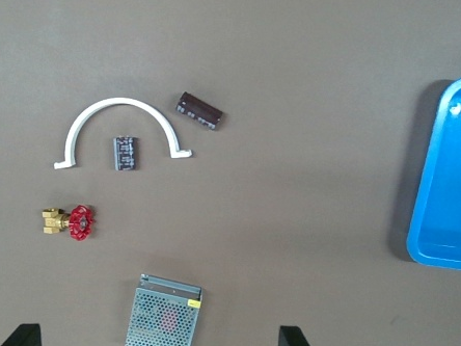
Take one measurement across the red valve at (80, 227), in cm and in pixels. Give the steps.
Physical size ≈ 5.0 cm
Edge pixels: (80, 206), (80, 240)
Apparent size = 240 - 206 = 34 px
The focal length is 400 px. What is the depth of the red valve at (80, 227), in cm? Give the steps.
Distance = focal length * physical size / apparent size = 400 * 5.0 / 34 = 58.8 cm
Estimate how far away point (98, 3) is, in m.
0.562
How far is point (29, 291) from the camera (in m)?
0.652
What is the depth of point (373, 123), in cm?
57.0
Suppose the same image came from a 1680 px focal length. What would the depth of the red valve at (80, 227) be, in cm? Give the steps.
Distance = focal length * physical size / apparent size = 1680 * 5.0 / 34 = 247.1 cm
